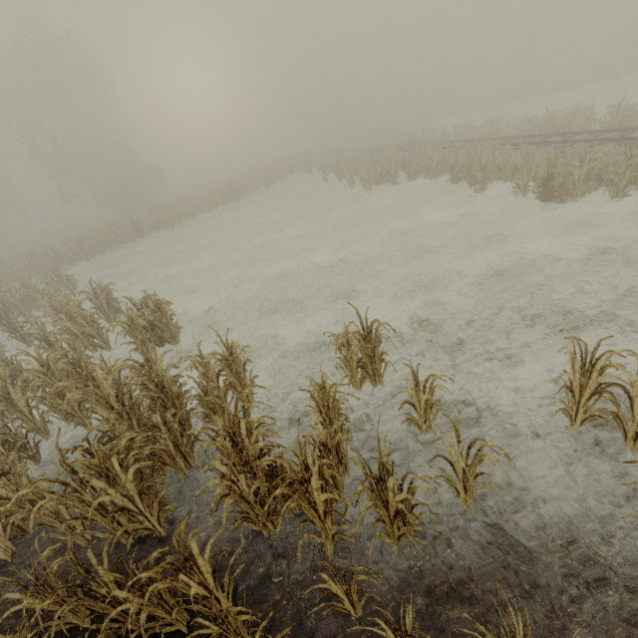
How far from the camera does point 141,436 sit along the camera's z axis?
4.39 metres

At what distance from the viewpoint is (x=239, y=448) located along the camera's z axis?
409cm

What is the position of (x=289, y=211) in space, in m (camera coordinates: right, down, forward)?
(-2.04, -7.44, 22.16)

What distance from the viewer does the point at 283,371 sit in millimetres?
7340

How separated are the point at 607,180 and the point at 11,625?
17.6 metres

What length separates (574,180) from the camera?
33.4 feet

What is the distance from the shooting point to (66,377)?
749 cm

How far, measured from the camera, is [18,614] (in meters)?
4.20

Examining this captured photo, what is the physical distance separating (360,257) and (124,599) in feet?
35.8

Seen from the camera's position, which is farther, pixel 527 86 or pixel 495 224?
pixel 527 86

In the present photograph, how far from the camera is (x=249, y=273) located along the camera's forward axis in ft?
45.2

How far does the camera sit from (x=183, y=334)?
10312mm

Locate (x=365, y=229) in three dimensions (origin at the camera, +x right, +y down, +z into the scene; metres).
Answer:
(2.17, -4.17, 14.92)

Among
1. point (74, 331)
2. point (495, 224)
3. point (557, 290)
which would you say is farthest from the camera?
point (495, 224)

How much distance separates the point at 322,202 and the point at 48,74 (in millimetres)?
32203

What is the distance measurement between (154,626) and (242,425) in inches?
84.9

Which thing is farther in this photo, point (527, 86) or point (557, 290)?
point (527, 86)

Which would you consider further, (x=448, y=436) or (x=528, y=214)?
(x=528, y=214)

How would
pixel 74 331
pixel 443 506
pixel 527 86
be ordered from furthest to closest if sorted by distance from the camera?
pixel 527 86
pixel 74 331
pixel 443 506
